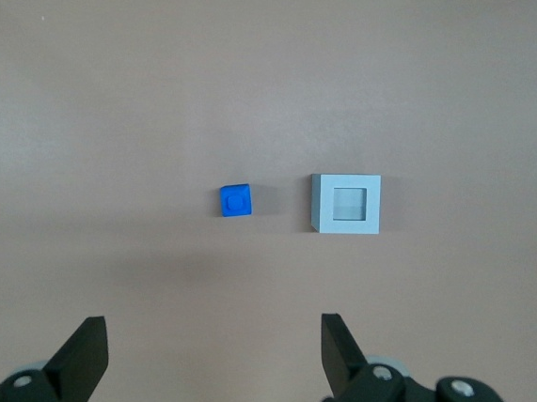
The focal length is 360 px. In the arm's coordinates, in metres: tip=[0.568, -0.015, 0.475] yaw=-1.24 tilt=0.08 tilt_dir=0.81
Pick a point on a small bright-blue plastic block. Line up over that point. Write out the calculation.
Small bright-blue plastic block: at (234, 196)
Where the gripper would land: (245, 207)
Error right in the image ≈ -0.017 m
Error up in the image ≈ 0.016 m
Image right, in the arm's axes = (cos(yaw), sin(yaw)) = (cos(-1.24), sin(-1.24)) = (0.325, -0.946)
Image up, in the arm's axes = (-sin(yaw), cos(yaw)) = (0.946, 0.325)
Move = error right × image right + error up × image up = -0.017 × (0.325, -0.946) + 0.016 × (0.946, 0.325) = (0.010, 0.021) m
Target = tip + move = (0.568, -0.015) + (0.010, 0.021) = (0.578, 0.006) m
Distance to move = √(0.010² + 0.021²) = 0.023 m
Lined up before the move (within 0.02 m)? 0.023 ≥ 0.02, so no
